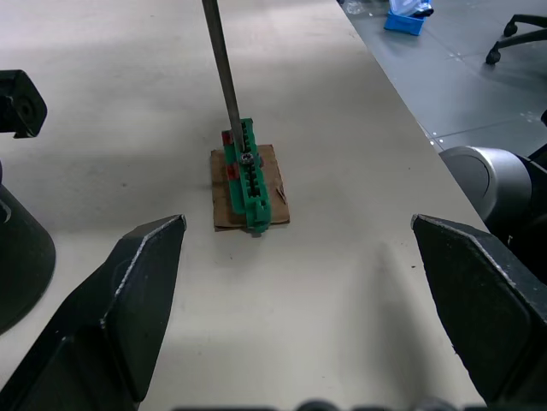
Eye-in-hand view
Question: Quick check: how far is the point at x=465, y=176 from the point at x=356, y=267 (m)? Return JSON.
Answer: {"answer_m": 0.233}

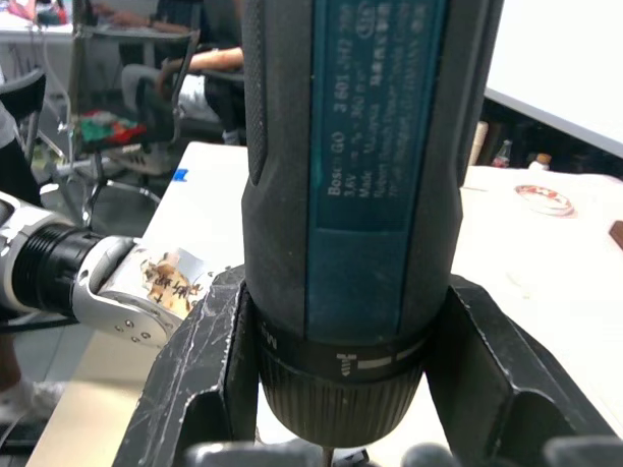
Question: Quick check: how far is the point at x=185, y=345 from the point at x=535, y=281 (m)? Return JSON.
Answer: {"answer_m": 0.462}

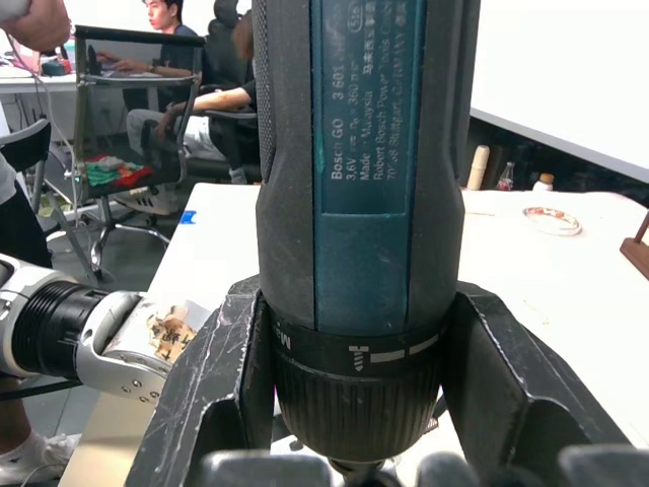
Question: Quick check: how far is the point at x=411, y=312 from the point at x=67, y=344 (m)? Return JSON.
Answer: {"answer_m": 0.212}

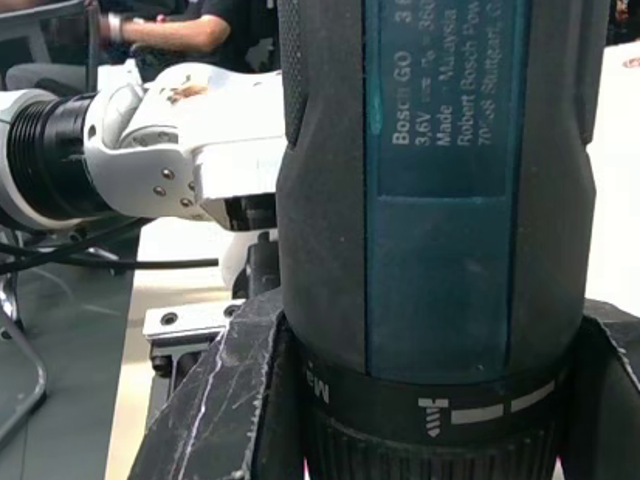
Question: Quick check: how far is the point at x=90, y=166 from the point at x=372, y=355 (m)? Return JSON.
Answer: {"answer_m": 0.225}

